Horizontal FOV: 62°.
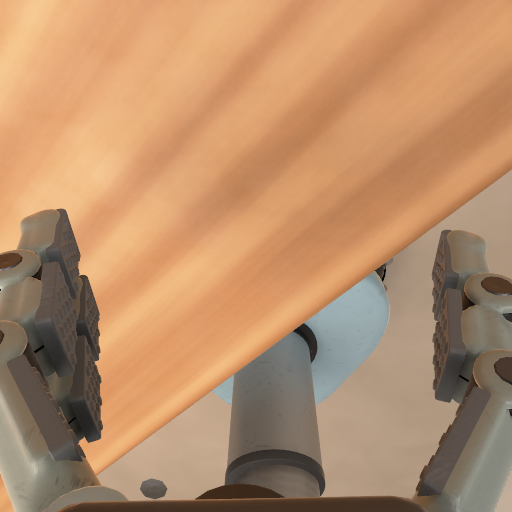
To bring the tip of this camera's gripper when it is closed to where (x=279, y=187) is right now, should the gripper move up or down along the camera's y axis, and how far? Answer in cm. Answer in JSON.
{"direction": "up", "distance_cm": 3.3}

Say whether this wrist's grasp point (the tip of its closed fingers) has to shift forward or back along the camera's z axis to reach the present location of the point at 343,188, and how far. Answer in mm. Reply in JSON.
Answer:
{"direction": "forward", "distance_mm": 54}

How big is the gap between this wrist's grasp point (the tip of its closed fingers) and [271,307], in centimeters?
10.1

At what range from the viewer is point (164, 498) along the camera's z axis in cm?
185.9

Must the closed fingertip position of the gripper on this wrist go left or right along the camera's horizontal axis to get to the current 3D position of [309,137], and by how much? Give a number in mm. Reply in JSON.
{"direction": "right", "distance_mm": 23}

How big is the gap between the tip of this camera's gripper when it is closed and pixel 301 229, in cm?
7.2

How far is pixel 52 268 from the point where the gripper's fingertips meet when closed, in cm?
6.5

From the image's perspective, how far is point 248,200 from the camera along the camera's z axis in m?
0.20

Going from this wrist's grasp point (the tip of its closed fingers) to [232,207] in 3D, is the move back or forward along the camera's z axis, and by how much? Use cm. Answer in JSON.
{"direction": "forward", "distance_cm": 6.1}

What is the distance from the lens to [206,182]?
20.0 centimetres

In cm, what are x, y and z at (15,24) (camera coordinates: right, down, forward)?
(-9.2, -8.9, 16.4)

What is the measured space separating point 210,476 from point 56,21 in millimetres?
1873

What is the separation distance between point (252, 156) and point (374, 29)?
6.9 centimetres

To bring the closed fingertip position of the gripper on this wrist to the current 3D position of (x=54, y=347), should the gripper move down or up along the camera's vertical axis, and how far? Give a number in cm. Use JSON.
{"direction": "down", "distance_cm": 1.9}

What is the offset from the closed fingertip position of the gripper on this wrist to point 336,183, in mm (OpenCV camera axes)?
(37, -35, 53)

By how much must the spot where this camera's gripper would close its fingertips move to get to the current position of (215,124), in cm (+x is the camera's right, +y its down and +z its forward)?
(-1.8, -5.8, 3.8)

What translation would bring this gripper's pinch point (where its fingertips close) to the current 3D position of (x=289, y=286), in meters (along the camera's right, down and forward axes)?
(0.018, 0.016, 0.088)

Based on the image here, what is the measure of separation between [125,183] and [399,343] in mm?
1238

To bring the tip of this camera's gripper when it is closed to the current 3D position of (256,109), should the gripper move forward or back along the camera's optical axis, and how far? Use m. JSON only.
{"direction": "forward", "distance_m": 0.034}

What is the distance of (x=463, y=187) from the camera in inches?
7.82
